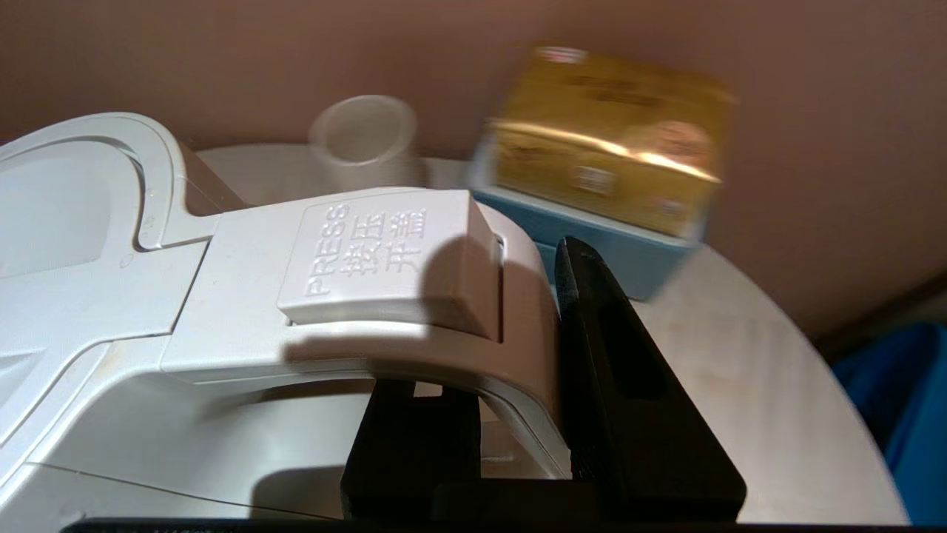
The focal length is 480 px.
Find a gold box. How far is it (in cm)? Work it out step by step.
Position in the image: (610, 128)
Edges: (506, 105), (718, 163)
Size in pixels = √((718 − 506)² + (163 − 105)²) = 220 px
Actual size ≈ 12.9 cm
Depth = focal length × actual size / size in pixels = 480 × 12.9 / 220 = 28.1 cm
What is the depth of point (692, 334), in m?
0.375
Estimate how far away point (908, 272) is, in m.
0.533
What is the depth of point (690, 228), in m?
0.303
